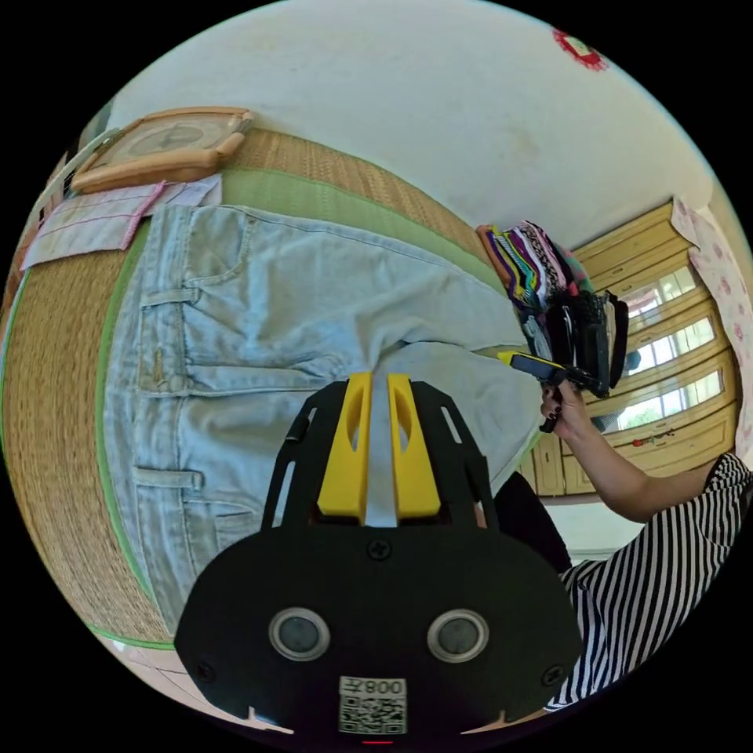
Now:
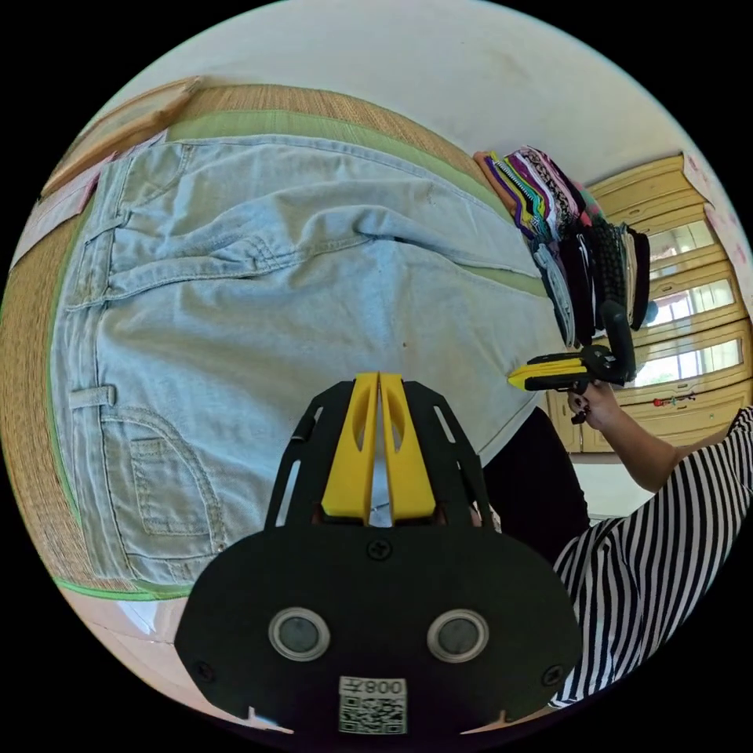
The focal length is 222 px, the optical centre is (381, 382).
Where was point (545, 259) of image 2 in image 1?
[533, 329]
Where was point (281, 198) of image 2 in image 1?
[355, 316]
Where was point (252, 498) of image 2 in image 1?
hidden
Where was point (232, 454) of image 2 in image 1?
hidden
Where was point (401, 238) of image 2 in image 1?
[434, 345]
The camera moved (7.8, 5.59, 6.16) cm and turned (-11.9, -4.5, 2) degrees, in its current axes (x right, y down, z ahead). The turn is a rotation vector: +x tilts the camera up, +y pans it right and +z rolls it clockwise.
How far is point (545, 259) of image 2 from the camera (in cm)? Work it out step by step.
Match in image 1: (533, 329)
Lens distortion: too large to triangulate
Depth ≈ 60.4 cm
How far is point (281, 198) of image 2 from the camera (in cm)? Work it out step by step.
Match in image 1: (355, 316)
Lens distortion: too large to triangulate
Depth ≈ 15.3 cm
